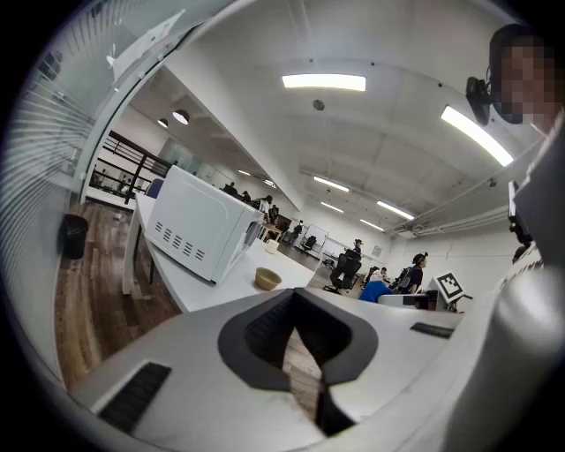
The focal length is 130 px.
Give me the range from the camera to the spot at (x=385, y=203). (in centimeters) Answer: 338.0 centimeters
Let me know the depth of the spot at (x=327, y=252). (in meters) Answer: 5.410 meters
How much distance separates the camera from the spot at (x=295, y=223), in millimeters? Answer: 5575 millimeters
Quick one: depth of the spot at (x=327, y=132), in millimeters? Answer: 2895 millimeters
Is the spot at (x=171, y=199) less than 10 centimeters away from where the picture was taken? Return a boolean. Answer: False
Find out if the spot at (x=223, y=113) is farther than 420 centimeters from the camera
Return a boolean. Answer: False
